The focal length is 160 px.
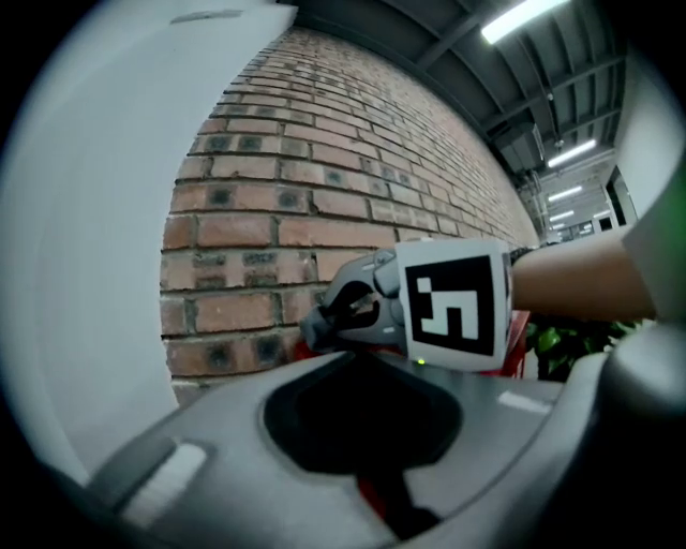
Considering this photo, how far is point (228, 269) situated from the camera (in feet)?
0.64

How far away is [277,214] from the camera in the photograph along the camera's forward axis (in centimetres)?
23.5

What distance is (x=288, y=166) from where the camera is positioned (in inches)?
10.01

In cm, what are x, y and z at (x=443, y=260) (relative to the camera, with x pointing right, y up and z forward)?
(5.0, 0.7, 7.8)

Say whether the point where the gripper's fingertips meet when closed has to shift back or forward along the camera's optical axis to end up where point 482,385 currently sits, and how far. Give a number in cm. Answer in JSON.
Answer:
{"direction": "back", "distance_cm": 6.6}

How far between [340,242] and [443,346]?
0.23 m

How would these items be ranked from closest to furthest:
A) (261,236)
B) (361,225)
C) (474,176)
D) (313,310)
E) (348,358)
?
(348,358), (313,310), (261,236), (361,225), (474,176)

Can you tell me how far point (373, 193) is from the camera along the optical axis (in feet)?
1.08

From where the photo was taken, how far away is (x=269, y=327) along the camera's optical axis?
209 millimetres

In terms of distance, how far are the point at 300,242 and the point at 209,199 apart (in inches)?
6.36

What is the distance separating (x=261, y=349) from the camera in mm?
198

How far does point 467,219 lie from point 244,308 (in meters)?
0.75

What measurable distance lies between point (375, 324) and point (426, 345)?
0.217ft

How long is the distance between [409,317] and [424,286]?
0.94 inches

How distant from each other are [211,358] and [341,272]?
0.700 feet

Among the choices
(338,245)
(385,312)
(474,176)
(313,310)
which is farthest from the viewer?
(474,176)

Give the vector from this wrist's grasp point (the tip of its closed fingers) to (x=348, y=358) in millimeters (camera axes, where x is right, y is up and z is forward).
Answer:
(-8, -3, -11)

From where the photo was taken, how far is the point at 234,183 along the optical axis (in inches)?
8.23

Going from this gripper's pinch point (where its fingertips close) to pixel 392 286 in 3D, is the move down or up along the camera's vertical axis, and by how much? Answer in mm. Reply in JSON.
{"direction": "up", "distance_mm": 43}

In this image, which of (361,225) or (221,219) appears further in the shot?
(361,225)

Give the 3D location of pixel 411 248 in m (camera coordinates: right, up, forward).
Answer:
(0.038, 0.015, 0.094)

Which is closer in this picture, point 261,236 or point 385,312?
point 385,312

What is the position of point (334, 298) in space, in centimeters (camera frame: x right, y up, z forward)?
(-1.6, -3.0, 18.5)

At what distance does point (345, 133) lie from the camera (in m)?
0.33

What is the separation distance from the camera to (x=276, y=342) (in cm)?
20.9

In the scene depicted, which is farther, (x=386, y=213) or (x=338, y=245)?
(x=386, y=213)

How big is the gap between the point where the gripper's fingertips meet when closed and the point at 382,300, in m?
0.05
